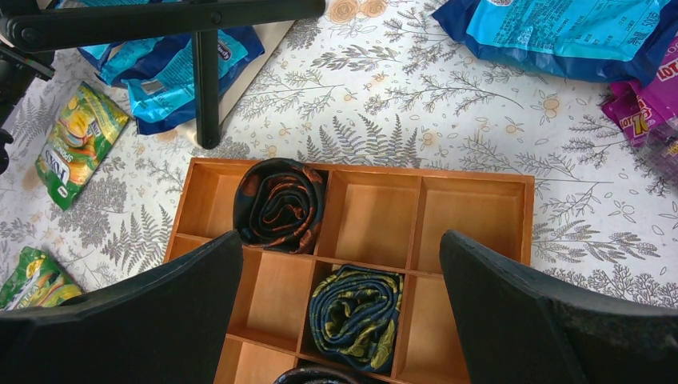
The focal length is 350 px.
The tray at (377,236) lies ahead of the gripper tips, along the gripper axis, by 0.11 m.
The sideways correction needed to align the end effector with the blue candy bag at (596,42) is 0.21 m right.
The lateral offset of the tray at (377,236) from the gripper fingertips is 0.04 m right.
The forward offset of the blue candy bag at (596,42) from the gripper's fingertips along the approach axis is 0.19 m.
